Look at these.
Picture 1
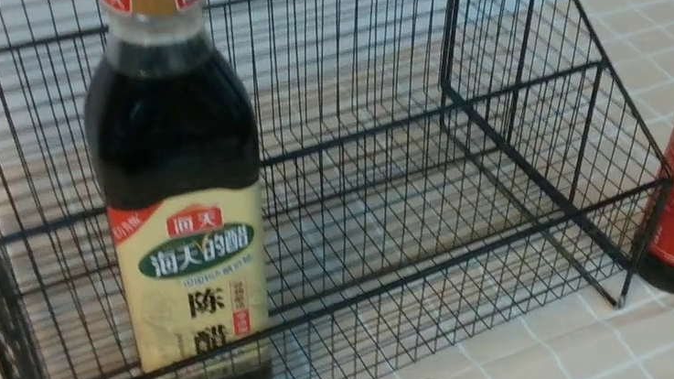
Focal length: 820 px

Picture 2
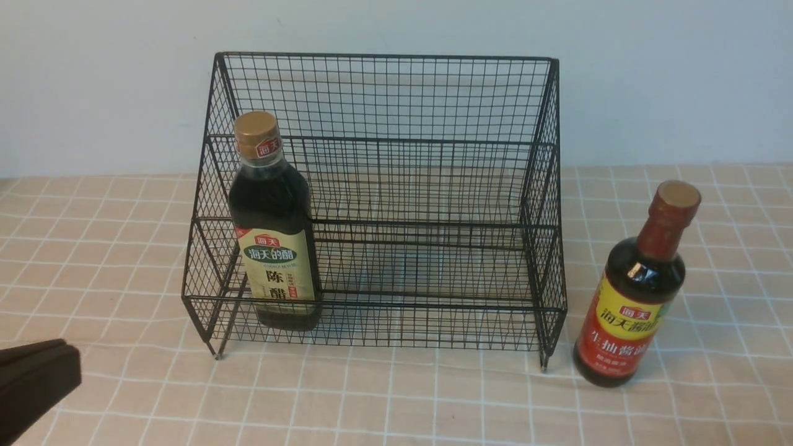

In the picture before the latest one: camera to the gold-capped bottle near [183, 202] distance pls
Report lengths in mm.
Roughly 341 millimetres
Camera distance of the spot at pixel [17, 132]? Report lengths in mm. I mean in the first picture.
Roughly 624 millimetres
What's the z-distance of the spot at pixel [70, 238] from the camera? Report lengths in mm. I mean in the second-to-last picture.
Roughly 581 millimetres
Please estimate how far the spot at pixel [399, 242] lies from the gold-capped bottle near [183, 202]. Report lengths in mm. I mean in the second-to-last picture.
Roughly 268 millimetres
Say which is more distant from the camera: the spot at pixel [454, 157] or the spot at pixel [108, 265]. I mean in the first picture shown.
The spot at pixel [454, 157]
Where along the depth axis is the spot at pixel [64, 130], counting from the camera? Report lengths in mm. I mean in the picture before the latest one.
Roughly 638 millimetres
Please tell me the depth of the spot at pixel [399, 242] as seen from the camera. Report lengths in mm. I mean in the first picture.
Roughly 585 millimetres
